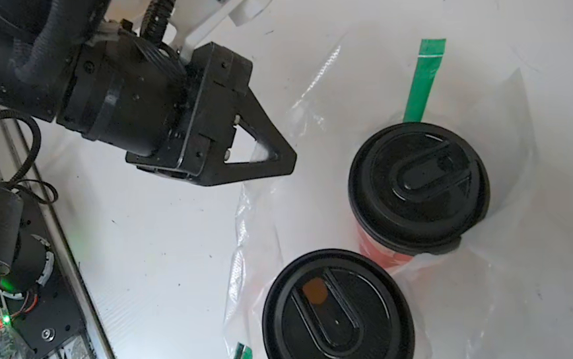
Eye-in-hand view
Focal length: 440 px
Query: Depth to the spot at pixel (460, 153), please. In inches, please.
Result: around 12.2 in
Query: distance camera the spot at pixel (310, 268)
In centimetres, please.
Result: around 28.4 cm
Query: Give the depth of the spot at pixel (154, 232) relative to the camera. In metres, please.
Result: around 0.499 m
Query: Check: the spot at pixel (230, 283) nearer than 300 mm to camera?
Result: no
